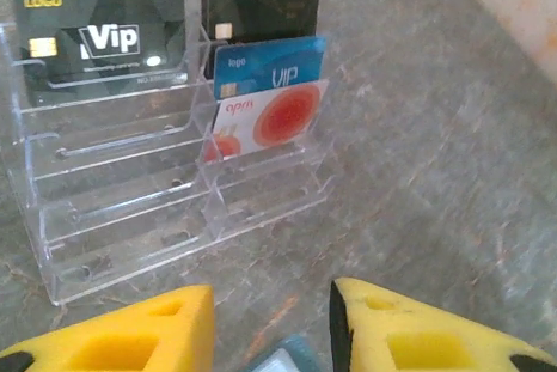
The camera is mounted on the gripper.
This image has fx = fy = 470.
1. In an unmirrored copy of the camera image, which side of the pale red-printed card at 273,117 would the black VIP card at 105,36 appear on: left or right?
left
2. If I put my fingers on the left side of the black VIP card at 105,36, from the camera's view, are they between the black VIP card at 105,36 and the blue card at 273,65?
no
